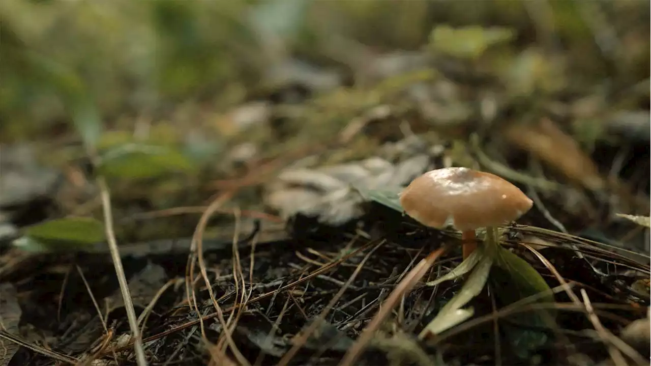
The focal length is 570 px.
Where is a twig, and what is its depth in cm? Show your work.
Position in the image: (324, 312)
Opposite edges: (280, 365), (383, 240)
Apparent size = √((383 − 280)² + (365 − 240)²) = 162 px
Actual size ≈ 3.4 cm
Distance from the camera = focal length × actual size ÷ apparent size = 570 × 3.4 ÷ 162 = 12.0 cm
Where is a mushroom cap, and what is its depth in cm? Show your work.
Position in the image: (464, 198)
Opposite edges: (400, 197), (532, 202)
Apparent size = √((532 − 400)² + (202 − 197)²) = 132 px
Actual size ≈ 2.7 cm
Distance from the camera = focal length × actual size ÷ apparent size = 570 × 2.7 ÷ 132 = 11.7 cm
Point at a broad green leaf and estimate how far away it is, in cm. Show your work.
Position in the image: (520, 290)
Opposite edges: (508, 250), (534, 350)
Apparent size = √((534 − 508)² + (350 − 250)²) = 103 px
Actual size ≈ 2.2 cm
Distance from the camera = focal length × actual size ÷ apparent size = 570 × 2.2 ÷ 103 = 12.2 cm
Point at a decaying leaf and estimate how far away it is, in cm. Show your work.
Position in the image: (341, 188)
Opposite edges: (265, 202), (425, 170)
Apparent size = √((425 − 265)² + (202 − 170)²) = 163 px
Actual size ≈ 5.2 cm
Distance from the camera = focal length × actual size ÷ apparent size = 570 × 5.2 ÷ 163 = 18.2 cm
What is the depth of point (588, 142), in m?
0.209
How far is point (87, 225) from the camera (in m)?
0.162
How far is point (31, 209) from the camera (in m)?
0.202
